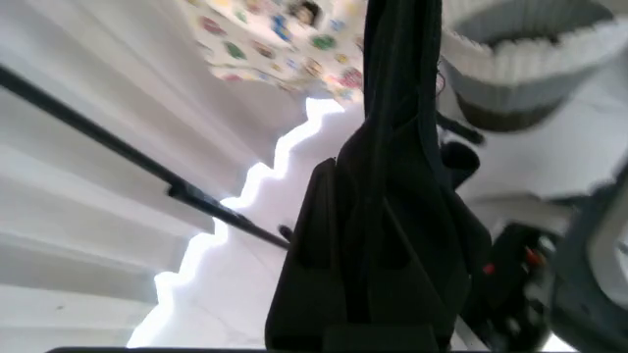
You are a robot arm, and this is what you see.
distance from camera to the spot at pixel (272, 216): 133.0 centimetres
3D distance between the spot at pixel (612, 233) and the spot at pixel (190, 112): 109.5 centimetres
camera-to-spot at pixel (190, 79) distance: 102.8 centimetres
